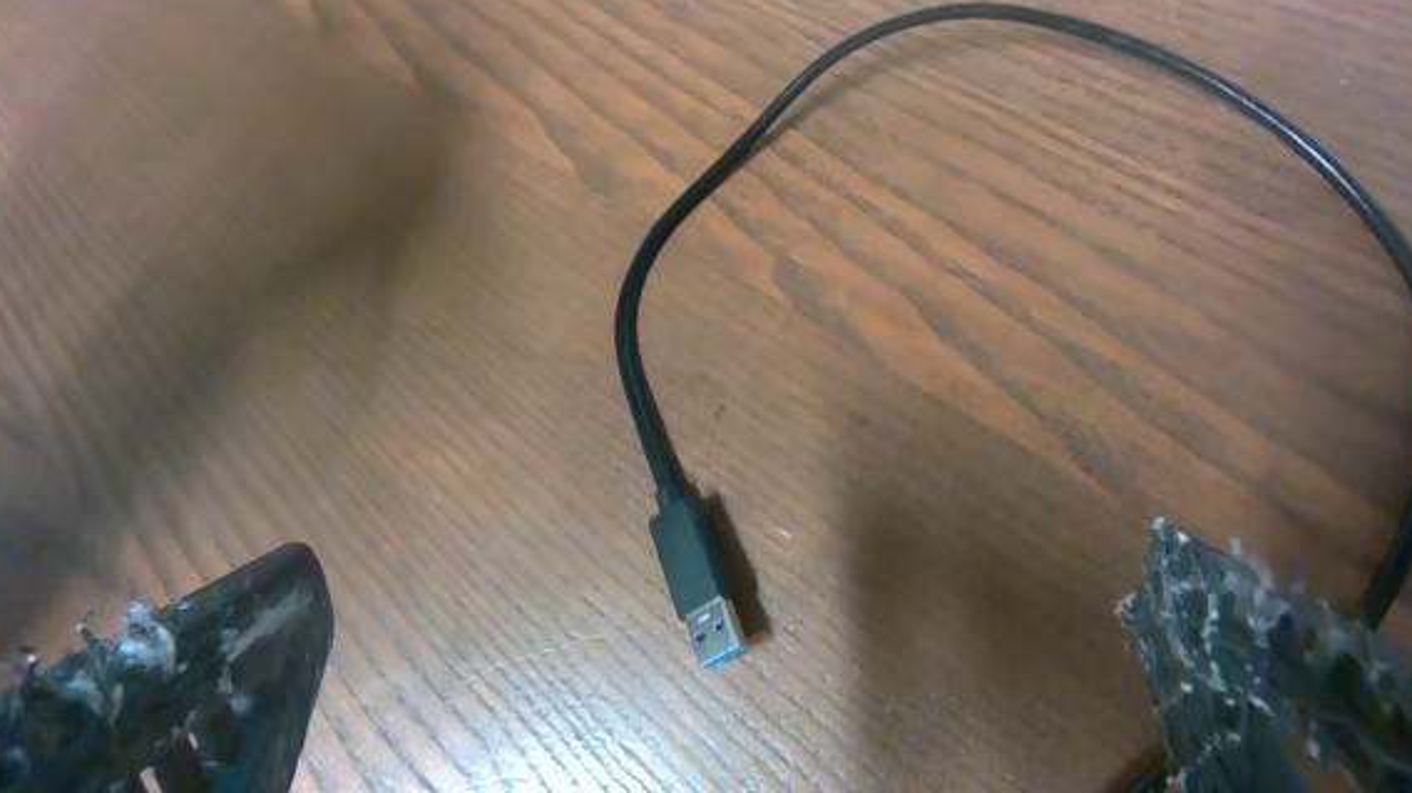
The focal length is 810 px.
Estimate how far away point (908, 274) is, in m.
0.224
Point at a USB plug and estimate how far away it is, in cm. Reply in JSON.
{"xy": [687, 548], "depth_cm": 19.6}
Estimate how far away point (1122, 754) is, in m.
0.166
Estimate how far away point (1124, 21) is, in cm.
24.5
